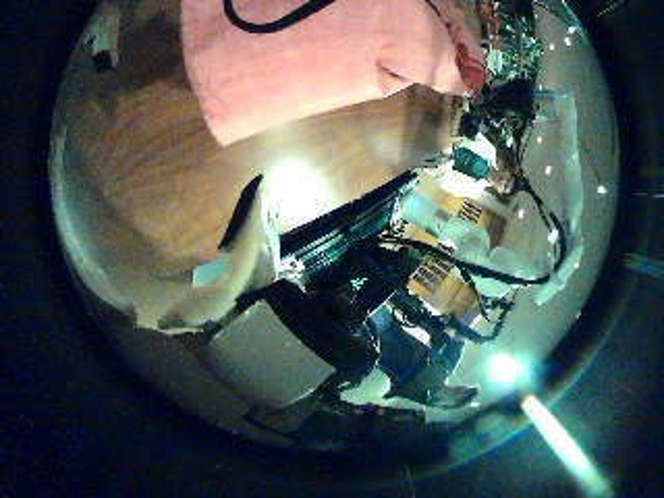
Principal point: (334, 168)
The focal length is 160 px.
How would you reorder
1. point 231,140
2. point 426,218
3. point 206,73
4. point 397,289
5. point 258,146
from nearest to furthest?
point 206,73, point 231,140, point 258,146, point 397,289, point 426,218

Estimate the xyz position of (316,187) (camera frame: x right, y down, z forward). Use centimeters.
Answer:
(-2.0, 2.2, 17.5)

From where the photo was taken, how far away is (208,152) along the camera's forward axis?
95 mm

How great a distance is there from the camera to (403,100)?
21.0 centimetres

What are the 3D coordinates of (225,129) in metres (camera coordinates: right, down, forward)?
(-0.064, -0.022, 0.079)

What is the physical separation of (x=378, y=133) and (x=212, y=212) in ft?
0.680

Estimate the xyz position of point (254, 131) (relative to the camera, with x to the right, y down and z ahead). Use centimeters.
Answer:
(-5.3, -2.4, 9.5)

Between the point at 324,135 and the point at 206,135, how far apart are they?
0.104 metres

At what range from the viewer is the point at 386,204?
0.441 metres

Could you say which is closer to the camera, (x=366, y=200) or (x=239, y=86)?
(x=239, y=86)

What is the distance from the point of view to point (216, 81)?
2.57 inches

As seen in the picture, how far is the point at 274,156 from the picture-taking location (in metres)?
0.131

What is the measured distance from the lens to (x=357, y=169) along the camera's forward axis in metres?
0.206

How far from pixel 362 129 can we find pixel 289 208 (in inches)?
4.81

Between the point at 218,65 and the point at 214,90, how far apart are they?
14mm

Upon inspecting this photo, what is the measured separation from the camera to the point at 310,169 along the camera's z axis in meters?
0.159

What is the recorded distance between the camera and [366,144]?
19.6 cm

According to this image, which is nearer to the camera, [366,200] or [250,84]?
[250,84]

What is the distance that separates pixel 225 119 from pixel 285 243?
0.289 metres

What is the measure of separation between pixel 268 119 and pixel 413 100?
0.760ft

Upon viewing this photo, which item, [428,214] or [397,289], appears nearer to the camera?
[397,289]

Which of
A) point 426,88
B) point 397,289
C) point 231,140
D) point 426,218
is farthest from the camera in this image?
point 426,218

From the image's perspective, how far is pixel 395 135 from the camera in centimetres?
23.0
